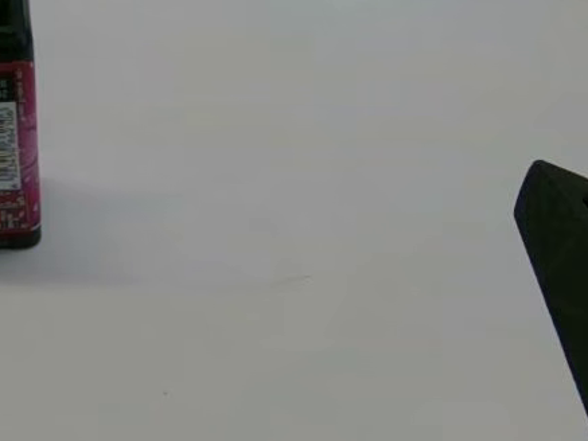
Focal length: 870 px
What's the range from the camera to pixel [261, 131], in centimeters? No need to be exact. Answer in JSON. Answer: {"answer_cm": 35}
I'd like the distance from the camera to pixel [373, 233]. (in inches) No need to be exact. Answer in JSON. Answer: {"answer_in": 13}
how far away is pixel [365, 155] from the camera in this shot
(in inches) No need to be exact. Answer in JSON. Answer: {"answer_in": 14}
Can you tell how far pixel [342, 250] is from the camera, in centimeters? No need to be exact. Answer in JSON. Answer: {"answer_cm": 31}
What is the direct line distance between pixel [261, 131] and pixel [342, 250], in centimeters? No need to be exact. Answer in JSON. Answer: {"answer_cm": 7}
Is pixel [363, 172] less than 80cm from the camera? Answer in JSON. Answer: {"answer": true}
